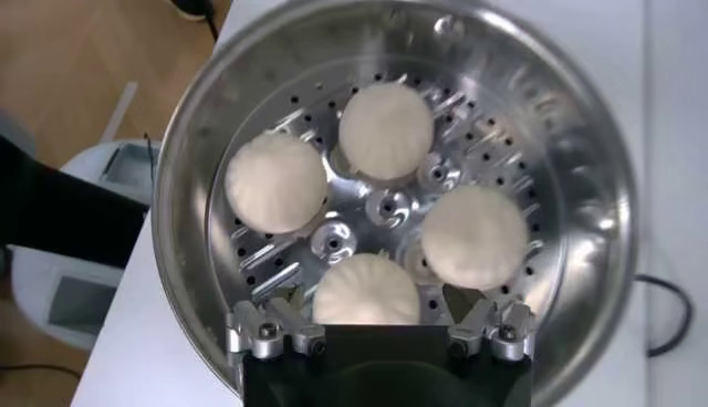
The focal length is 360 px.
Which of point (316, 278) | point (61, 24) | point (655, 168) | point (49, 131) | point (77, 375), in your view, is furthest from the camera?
point (61, 24)

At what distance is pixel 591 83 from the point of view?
0.236 metres

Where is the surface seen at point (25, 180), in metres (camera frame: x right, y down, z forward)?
(-0.608, -0.044, 0.658)

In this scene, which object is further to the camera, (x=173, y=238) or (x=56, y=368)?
(x=56, y=368)

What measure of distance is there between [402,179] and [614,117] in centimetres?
14.8

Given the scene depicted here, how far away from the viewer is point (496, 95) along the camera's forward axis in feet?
1.022

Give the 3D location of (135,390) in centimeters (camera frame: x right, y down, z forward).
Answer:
(-23.9, 20.0, 38.6)

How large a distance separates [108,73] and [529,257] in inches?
64.54

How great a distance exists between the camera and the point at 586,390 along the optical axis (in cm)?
38.2

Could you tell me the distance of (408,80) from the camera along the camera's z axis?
32.2 centimetres

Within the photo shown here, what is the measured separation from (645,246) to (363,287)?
38.8cm

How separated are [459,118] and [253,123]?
0.176m

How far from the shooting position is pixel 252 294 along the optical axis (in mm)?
272

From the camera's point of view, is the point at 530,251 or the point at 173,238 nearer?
the point at 173,238

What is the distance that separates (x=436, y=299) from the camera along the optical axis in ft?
0.893

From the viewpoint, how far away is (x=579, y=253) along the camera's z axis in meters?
0.248

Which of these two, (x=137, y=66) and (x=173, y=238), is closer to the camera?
(x=173, y=238)

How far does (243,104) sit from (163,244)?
135 mm

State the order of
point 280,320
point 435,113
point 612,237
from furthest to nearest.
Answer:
point 435,113 > point 612,237 > point 280,320

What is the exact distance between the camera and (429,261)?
0.865 feet

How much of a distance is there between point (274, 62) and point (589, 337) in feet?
0.930

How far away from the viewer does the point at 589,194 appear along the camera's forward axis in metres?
0.241

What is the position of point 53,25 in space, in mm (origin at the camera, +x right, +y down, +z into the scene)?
(-1214, -713, 1435)
